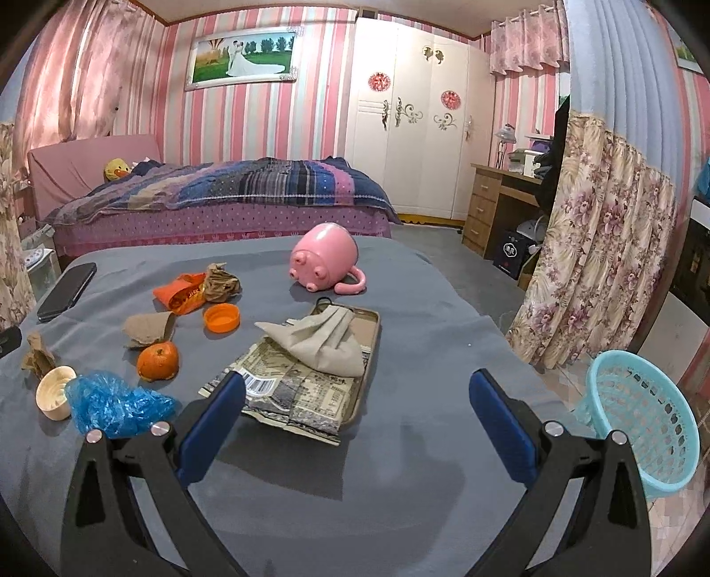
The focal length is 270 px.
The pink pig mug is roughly 89 mm across.
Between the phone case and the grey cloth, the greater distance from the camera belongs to the phone case.
